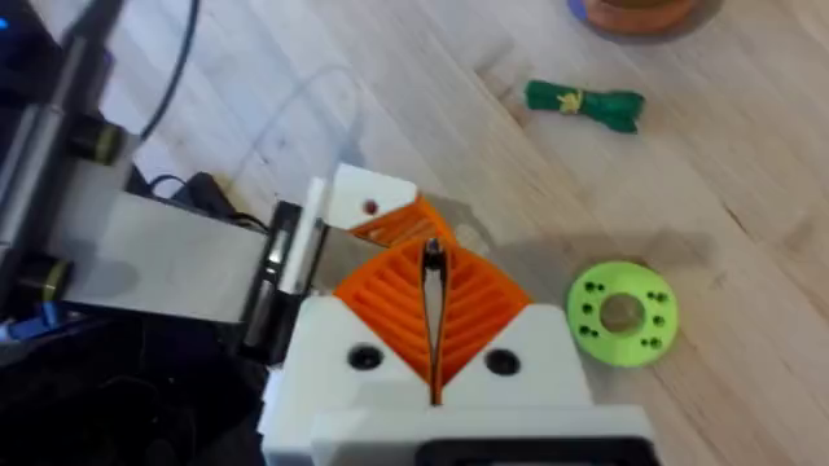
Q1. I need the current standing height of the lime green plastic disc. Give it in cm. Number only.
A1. 1.9

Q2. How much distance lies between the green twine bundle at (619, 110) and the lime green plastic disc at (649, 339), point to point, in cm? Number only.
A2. 19.7

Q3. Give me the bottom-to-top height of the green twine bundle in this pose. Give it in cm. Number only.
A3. 2.6

